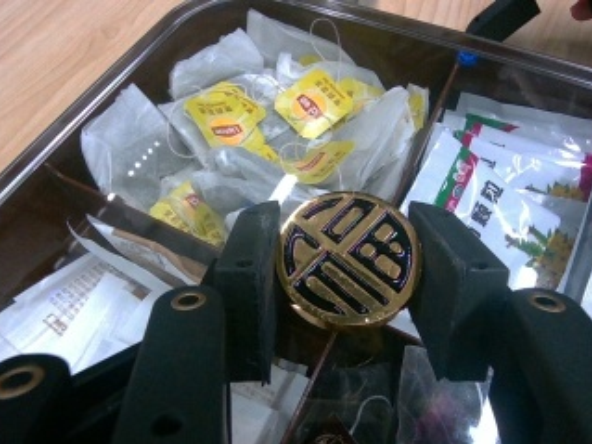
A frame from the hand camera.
(1) How far does the camera sit from the round gold-and-black knob located at column 349, row 257? Round it.
Solution: 3 inches.
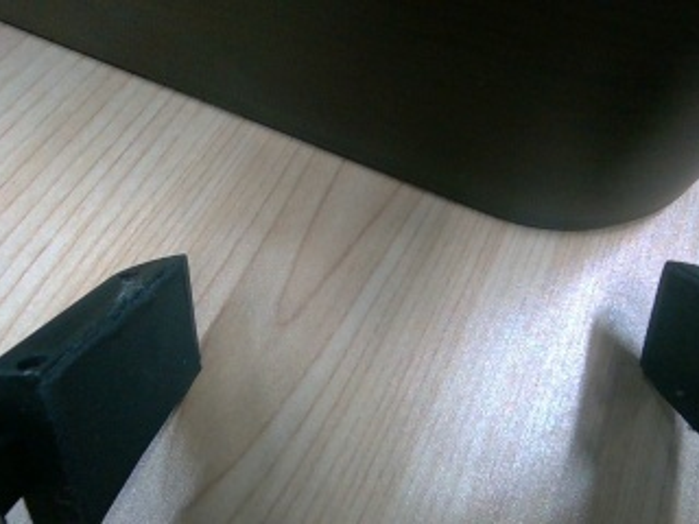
(2) How far does the camera sit from the tray wall located at column 459, row 88?
A: 3 inches
B: 2 inches
Solution: A
